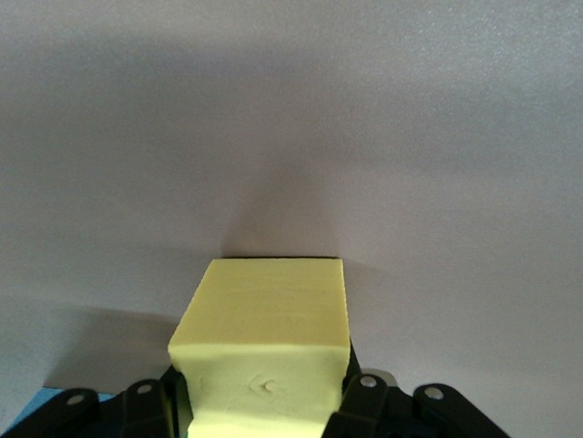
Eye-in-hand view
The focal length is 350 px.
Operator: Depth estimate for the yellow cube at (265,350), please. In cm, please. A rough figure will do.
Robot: about 12 cm
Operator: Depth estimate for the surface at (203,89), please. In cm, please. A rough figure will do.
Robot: about 14 cm
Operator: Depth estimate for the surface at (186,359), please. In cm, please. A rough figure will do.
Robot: about 12 cm
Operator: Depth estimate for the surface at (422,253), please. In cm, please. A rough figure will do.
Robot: about 17 cm
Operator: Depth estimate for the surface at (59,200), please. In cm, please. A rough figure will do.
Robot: about 17 cm
